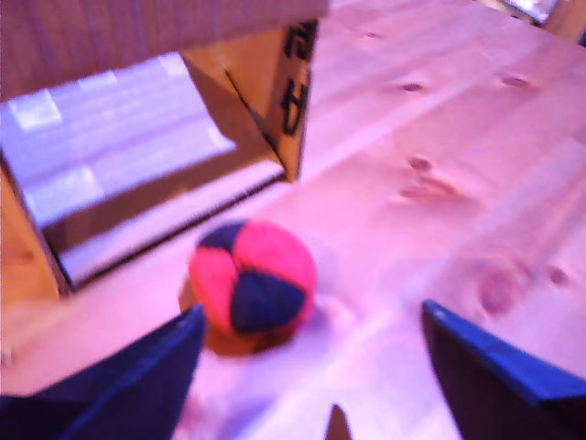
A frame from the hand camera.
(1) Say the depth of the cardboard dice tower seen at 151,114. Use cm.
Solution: 24.3
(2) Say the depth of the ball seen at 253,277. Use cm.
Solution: 17.8
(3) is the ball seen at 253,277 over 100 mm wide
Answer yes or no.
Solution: no
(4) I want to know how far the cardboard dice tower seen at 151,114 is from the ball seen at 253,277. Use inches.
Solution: 5.0
